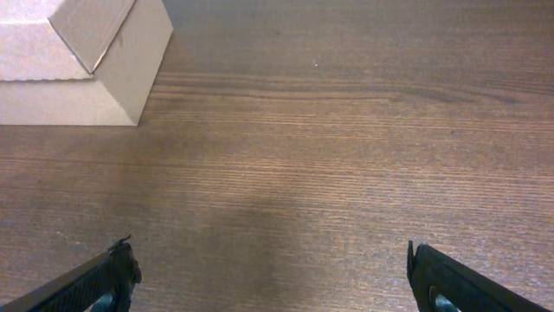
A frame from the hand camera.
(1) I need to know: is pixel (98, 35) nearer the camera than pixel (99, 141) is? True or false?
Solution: True
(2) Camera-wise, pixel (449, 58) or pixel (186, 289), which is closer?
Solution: Pixel (186, 289)
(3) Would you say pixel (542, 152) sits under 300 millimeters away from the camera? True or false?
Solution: True
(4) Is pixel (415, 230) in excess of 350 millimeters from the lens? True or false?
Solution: False
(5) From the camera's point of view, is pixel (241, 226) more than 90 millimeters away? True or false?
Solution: True
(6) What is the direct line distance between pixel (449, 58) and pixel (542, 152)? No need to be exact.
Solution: 111 millimeters
